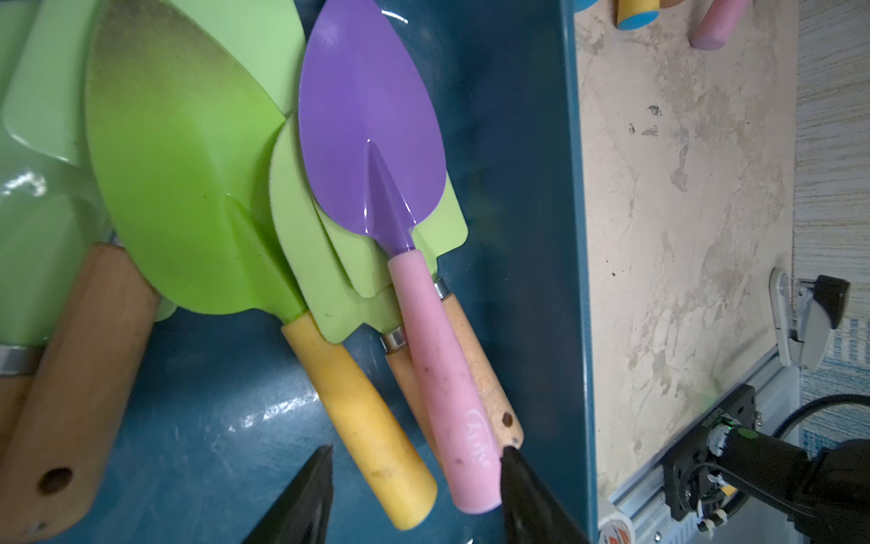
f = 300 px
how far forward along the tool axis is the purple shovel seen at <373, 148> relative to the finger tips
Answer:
about 3.1 in
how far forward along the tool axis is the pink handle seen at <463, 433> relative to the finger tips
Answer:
about 0.7 in
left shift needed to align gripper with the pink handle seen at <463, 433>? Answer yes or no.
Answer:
no
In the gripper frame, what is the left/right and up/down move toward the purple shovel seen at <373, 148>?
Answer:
left 0.8 in, up 2.8 in
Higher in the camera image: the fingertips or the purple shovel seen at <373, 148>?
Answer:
the purple shovel seen at <373, 148>
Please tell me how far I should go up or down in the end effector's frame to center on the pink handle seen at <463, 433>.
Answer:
down 1.0 in
